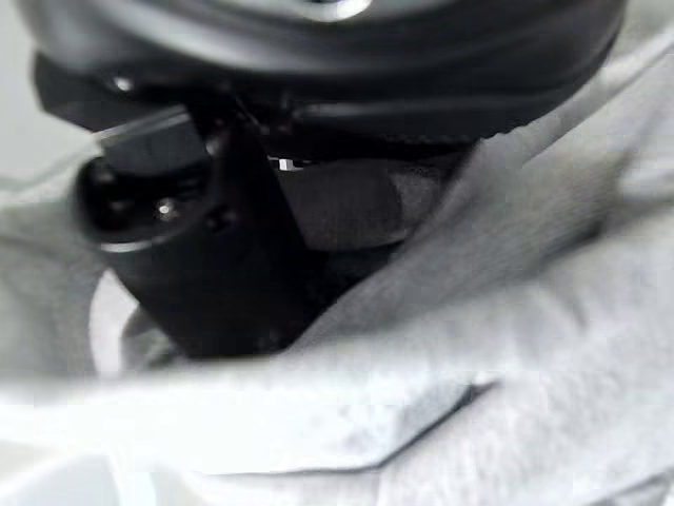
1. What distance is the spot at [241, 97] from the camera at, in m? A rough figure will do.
about 0.05 m
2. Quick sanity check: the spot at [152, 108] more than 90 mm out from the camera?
no
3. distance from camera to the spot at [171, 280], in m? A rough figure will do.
about 0.05 m
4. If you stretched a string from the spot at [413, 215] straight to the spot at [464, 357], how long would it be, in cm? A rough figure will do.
about 3 cm
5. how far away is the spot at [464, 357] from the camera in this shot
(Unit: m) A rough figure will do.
about 0.06 m
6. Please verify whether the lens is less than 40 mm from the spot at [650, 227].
no
